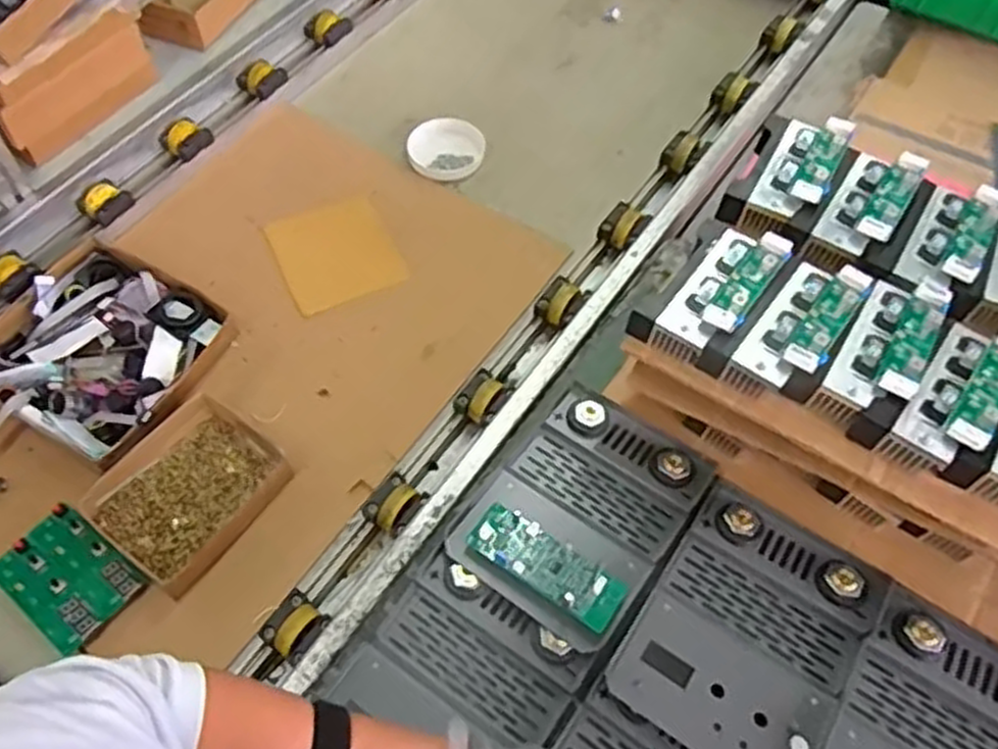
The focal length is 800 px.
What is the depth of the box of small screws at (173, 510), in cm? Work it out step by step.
Edge pixels: (252, 427), (123, 555)
Physical size ≈ 18.4 cm
Size in the image = √((252 - 123)² + (555 - 427)²) = 182 px
Distance from the camera = focal length · physical size / size in the image = 800 · 18.4 / 182 = 80.9 cm
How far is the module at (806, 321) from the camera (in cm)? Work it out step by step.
Edge pixels: (847, 265), (750, 393)
Physical size ≈ 13.0 cm
Size in the image = √((847 - 750)² + (393 - 265)²) = 161 px
Distance from the camera = focal length · physical size / size in the image = 800 · 13.0 / 161 = 64.6 cm
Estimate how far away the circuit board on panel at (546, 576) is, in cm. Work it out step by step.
Edge pixels: (479, 519), (617, 611)
Physical size ≈ 13.6 cm
Size in the image = √((617 - 479)² + (611 - 519)²) = 166 px
Distance from the camera = focal length · physical size / size in the image = 800 · 13.6 / 166 = 65.5 cm
